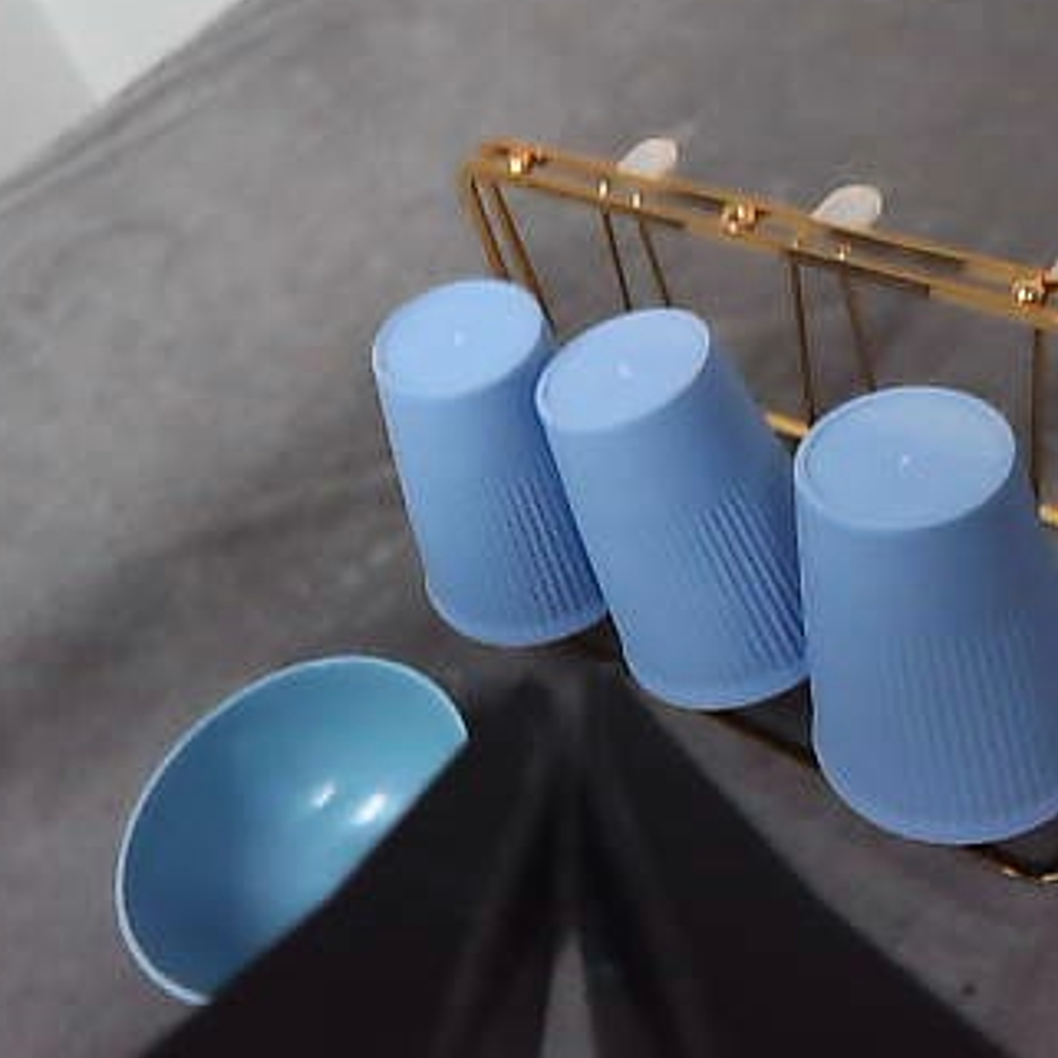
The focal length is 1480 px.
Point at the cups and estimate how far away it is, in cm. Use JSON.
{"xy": [937, 608], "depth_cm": 36.8}
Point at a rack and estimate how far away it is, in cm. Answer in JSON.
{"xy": [799, 225], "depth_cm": 41.8}
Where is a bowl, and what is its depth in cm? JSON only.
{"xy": [288, 819], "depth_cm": 51.5}
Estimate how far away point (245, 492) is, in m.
0.674
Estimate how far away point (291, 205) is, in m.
0.839
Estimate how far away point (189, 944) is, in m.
0.474
